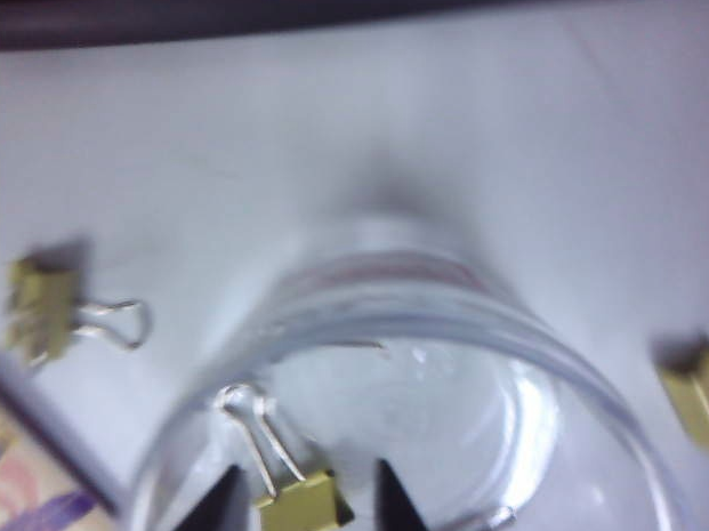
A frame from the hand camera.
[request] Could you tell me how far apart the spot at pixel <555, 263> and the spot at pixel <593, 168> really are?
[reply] 26mm
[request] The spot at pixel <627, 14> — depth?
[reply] 126mm
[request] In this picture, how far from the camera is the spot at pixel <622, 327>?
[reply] 142mm
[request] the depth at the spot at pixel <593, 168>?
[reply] 134mm
